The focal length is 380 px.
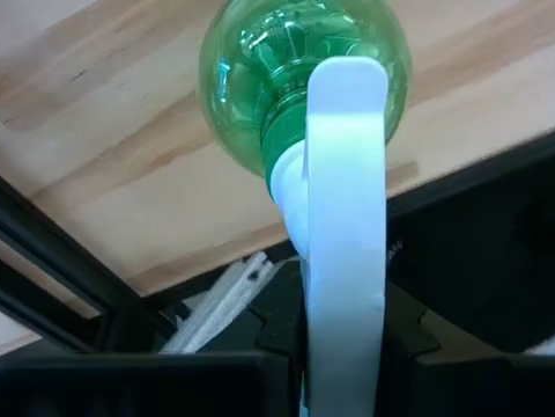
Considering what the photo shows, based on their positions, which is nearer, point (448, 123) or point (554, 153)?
point (448, 123)

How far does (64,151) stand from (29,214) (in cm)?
5.1

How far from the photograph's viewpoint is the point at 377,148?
0.066 metres

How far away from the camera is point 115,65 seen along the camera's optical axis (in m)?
0.196

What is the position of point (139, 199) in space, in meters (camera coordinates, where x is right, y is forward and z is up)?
(-0.091, 0.251, 0.006)

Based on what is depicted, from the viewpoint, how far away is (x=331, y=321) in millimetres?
67

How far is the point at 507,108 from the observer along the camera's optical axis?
23.4 cm

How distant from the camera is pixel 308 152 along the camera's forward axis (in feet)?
0.216

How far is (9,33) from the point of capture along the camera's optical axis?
18.2 centimetres

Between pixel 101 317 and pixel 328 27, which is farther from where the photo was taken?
pixel 101 317

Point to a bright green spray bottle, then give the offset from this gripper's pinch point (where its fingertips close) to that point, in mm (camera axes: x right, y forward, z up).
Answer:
[264, 70], offset (-18, 16, 66)

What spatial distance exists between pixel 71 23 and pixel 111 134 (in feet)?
0.196

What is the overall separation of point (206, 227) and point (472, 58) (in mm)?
201

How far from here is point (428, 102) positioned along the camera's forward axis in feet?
0.744

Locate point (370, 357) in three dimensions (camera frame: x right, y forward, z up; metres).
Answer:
(0.017, 0.068, -0.027)

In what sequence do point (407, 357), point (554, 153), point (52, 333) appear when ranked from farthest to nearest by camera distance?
point (52, 333)
point (554, 153)
point (407, 357)

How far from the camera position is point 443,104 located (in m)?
0.229

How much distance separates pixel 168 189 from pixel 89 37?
9.7cm
